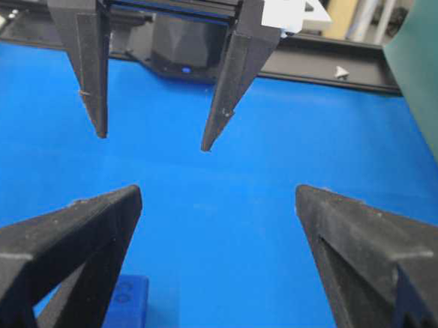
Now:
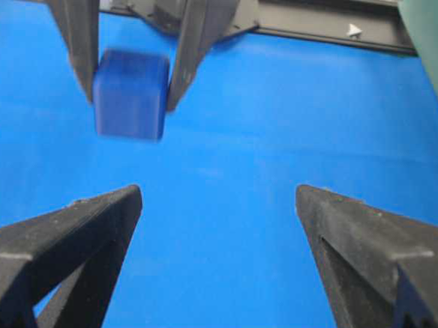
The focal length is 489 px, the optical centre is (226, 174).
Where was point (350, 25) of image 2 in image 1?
[338, 67]
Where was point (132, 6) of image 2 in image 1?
[131, 51]
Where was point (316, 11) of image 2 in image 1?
[305, 54]
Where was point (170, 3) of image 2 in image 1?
[167, 48]
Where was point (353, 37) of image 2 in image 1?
[341, 79]
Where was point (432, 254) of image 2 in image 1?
on the gripper
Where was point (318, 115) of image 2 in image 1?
[308, 153]
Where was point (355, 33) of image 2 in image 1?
[342, 74]
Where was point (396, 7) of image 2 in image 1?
[381, 50]
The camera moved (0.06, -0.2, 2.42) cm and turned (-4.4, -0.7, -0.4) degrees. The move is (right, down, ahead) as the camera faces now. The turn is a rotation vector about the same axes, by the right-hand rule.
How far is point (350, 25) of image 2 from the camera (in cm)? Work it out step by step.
Match in image 1: (338, 67)
Lens distortion: small
Corrected for the turn = (338, 67) rotated by (4.4, 0.7, 0.4) degrees = (348, 27)
Shift in x = 348 - 350 = -2 px, too small to triangulate
Depth ≈ 78.7 cm
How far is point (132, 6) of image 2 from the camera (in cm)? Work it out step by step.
Match in image 1: (131, 51)
Lens distortion: small
Corrected for the turn = (131, 51) rotated by (4.4, 0.7, 0.4) degrees = (136, 10)
Shift in x = 136 - 132 = 4 px, too small to triangulate
Depth ≈ 70.3 cm
